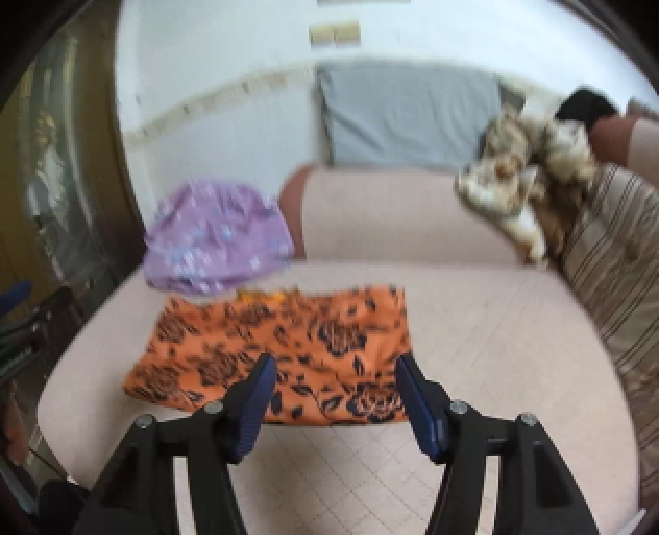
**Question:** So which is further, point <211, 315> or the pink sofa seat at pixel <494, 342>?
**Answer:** Point <211, 315>

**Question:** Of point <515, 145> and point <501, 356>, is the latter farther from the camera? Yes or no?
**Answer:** No

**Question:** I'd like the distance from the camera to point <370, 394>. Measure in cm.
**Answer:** 29.9 centimetres

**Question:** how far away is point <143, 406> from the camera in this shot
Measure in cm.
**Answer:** 30.1 centimetres

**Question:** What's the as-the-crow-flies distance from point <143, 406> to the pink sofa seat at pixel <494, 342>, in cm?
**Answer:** 61.7 centimetres

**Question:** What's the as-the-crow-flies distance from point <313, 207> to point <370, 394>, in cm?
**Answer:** 49.3 centimetres

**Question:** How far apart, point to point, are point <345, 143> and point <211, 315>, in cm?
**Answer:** 57.7 centimetres

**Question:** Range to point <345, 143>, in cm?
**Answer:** 64.6 centimetres

